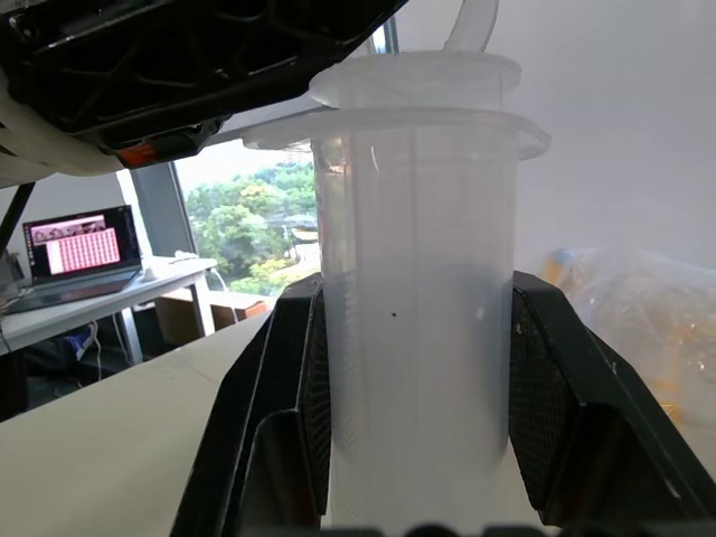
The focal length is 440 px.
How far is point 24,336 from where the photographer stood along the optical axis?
34.62 inches

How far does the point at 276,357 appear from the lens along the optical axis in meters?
0.071

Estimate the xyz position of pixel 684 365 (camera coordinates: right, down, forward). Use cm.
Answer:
(25.3, 7.4, 33.3)

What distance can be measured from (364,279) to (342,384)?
2.1cm

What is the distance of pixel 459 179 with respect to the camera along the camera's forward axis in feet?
0.234

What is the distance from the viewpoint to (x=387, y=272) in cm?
7.5

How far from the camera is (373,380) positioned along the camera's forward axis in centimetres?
7.9

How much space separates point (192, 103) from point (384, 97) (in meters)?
0.037

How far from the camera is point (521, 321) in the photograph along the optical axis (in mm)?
75

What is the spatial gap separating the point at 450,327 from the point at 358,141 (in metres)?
0.034

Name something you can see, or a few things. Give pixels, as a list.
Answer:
- clear barrel [415, 313]

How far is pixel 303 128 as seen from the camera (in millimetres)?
72

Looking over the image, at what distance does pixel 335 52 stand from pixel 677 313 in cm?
40.5

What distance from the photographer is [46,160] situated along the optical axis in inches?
4.16

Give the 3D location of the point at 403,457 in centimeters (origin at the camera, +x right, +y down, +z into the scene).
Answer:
(0.9, 3.5, 8.1)
